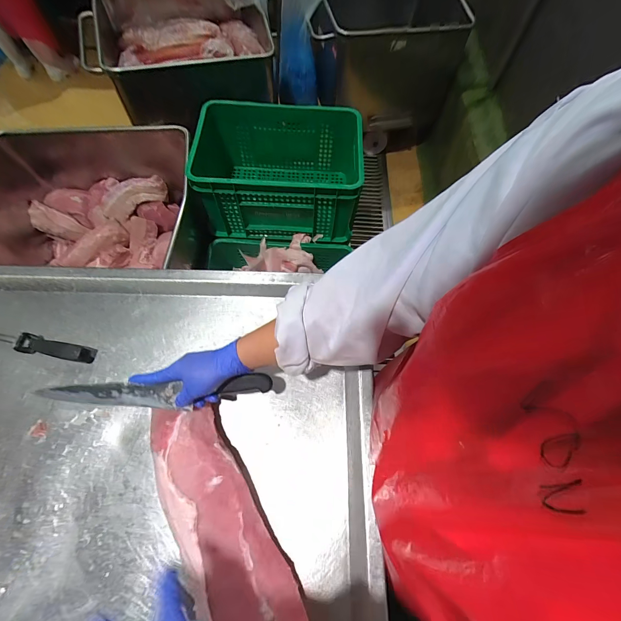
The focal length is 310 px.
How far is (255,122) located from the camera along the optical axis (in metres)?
1.089

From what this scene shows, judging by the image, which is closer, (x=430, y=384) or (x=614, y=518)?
(x=614, y=518)

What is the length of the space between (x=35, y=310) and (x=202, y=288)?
0.328 meters

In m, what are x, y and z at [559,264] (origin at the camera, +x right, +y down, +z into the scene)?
(0.147, -0.027, 0.178)

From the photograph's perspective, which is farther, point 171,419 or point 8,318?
point 8,318

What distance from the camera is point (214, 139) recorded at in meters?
1.142

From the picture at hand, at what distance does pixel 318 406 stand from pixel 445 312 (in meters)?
0.383

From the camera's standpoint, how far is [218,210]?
1.025 metres

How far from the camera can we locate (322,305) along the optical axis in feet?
1.346

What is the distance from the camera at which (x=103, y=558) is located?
19.02 inches

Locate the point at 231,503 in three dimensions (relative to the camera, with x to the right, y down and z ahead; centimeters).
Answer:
(-11.9, 29.2, 46.4)

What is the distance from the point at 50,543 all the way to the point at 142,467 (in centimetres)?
16.1

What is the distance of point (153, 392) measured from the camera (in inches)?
19.62

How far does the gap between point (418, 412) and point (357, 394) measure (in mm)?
269

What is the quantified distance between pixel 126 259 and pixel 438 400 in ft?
4.341

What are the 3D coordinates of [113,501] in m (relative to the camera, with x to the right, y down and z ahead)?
(-0.323, 0.314, 0.511)

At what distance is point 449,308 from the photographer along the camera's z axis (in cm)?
25.2

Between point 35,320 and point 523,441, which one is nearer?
point 523,441

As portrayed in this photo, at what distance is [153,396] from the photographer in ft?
1.632

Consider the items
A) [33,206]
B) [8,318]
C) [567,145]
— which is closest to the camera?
[567,145]

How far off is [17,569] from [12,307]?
449 mm

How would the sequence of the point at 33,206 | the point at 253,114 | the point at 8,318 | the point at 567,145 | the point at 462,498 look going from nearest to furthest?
1. the point at 567,145
2. the point at 462,498
3. the point at 8,318
4. the point at 253,114
5. the point at 33,206

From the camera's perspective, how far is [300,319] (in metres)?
0.415
